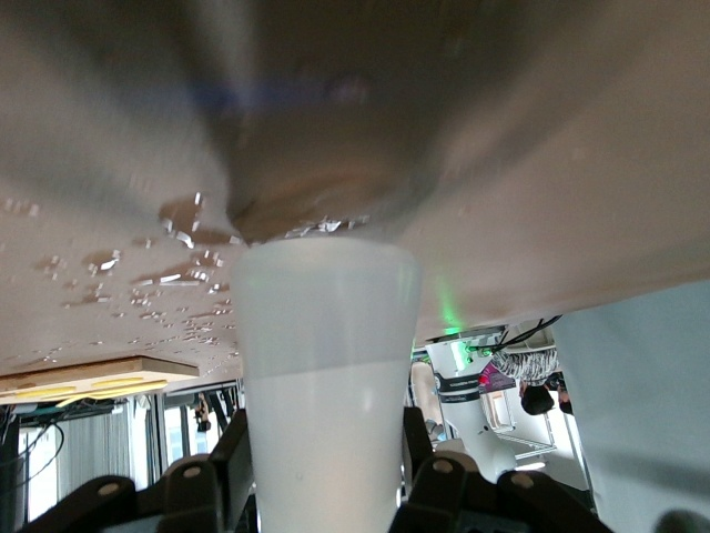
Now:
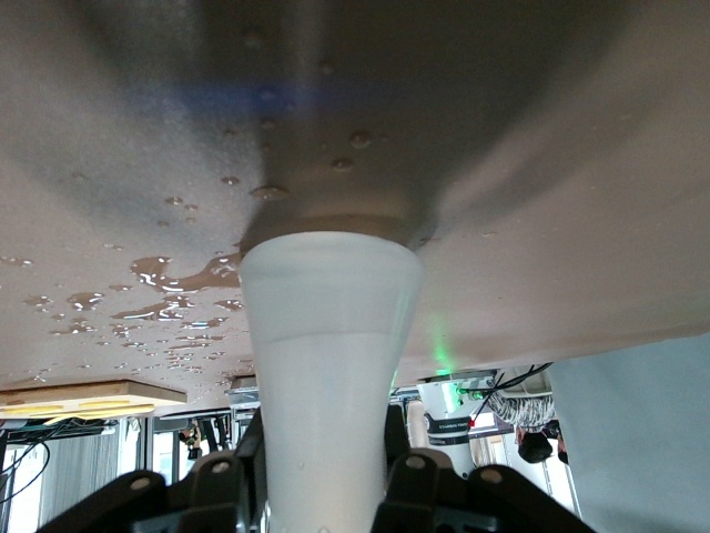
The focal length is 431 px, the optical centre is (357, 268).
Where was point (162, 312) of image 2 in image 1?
[186, 274]
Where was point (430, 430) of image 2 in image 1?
[441, 388]
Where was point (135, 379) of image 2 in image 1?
[149, 354]
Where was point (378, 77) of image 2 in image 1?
out of view
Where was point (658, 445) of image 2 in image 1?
[662, 390]
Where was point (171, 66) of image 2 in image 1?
out of view
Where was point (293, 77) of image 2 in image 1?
out of view
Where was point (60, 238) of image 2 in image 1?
[76, 173]
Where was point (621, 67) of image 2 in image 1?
out of view
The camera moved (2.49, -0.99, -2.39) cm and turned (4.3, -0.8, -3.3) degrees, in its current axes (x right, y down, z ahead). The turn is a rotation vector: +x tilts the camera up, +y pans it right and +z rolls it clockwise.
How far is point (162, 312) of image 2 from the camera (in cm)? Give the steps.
Same point in image 1: (186, 274)
Lens distortion: small
Without the rotation = (186, 274) rotated by (-4.3, 0.8, 3.3) degrees = (191, 297)
Disparity in x = 191 − 162 = 29 px
Pixels from centre = 191 − 357 = -166 px
Depth = (focal length × move right − pixels from centre × move ahead) / disparity = (431 × 2.49 − (-166) × (-2.39)) / 29 = (1073.19 − 396.74) / 29 = 676.45 / 29 = 23.3 cm
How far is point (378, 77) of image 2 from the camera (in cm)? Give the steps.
Same point in image 1: out of view, so can't triangulate
Depth ≈ 8.1 cm
